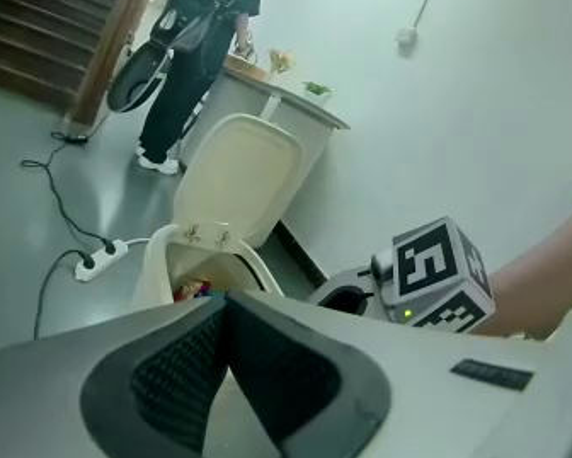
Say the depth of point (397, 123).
120.3 cm
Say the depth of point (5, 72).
87.6 cm
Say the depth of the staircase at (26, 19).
97.7 cm
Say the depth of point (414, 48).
111.6 cm
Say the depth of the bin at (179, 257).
47.5 cm
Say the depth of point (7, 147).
70.9 cm
